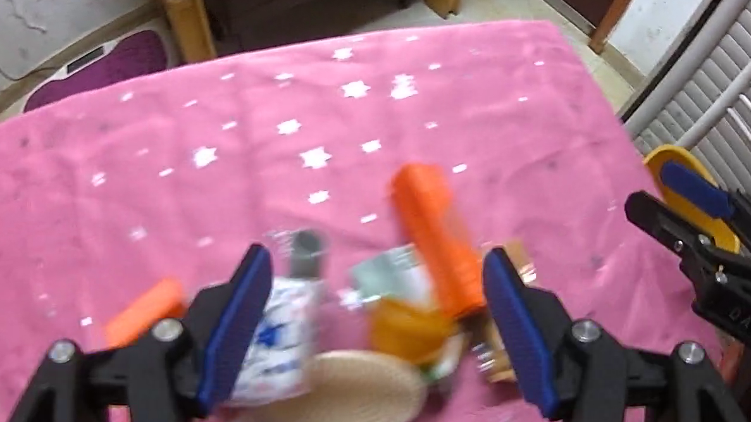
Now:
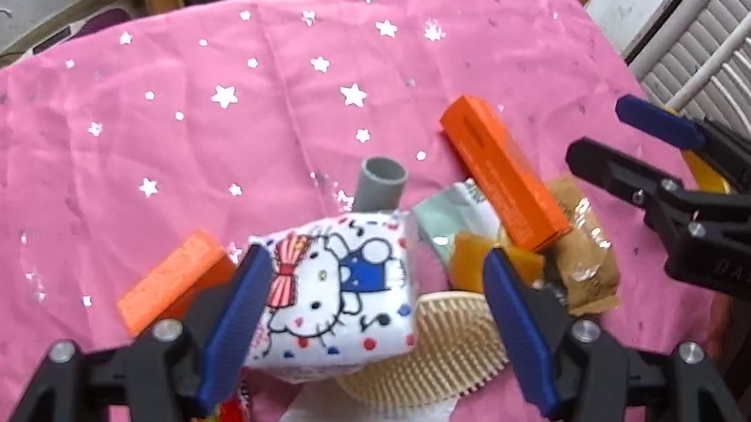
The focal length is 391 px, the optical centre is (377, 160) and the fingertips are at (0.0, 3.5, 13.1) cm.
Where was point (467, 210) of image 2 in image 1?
[398, 274]
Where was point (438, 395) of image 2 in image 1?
out of view
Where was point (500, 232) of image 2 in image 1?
[427, 297]
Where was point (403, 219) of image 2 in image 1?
[313, 289]
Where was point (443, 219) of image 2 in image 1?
[376, 280]
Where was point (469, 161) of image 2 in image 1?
[411, 226]
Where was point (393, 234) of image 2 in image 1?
[299, 301]
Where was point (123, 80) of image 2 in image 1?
[122, 135]
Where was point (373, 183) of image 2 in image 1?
[292, 257]
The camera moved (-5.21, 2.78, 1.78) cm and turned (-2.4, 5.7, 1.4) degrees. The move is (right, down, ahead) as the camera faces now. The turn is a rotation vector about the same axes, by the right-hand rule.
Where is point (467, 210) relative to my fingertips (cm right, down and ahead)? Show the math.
In image 1: (398, 274)
Lens distortion: small
Corrected for the turn = (398, 274) rotated by (2.4, -5.7, -1.4) degrees = (362, 256)
Disparity in x = 362 - 467 = -105 px
Pixels from centre = 362 - 377 = -15 px
Depth = (focal length · move right - pixels from centre · move ahead) / disparity = (391 · (-5.21) - (-15) · 1.78) / (-105) = (-2037.11 - (-26.7)) / (-105) = -2010.41 / (-105) = 19.1 cm
Right of the camera = (x - centre x) · depth / focal length = (467 - 377) · 19.1 / 391 = 4.4 cm
Down from the camera = (y - centre y) · depth / focal length = (210 - 160) · 19.1 / 391 = 2.4 cm
Offset = (right, down, depth) - fingertips = (4.4, 2.4, 19.1) - (0.0, 3.5, 13.1) = (4.4, -1.1, 6.0) cm
Between the fingers? no
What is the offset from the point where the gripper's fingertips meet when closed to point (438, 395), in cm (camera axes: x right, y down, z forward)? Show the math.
In image 1: out of view, so can't triangulate
Depth ≈ 14.5 cm
Right of the camera ≈ 2.6 cm
Down from the camera ≈ 10.1 cm
Offset = (right, down, depth) - fingertips = (2.6, 10.1, 14.5) - (0.0, 3.5, 13.1) = (2.6, 6.6, 1.4) cm
Between the fingers? no
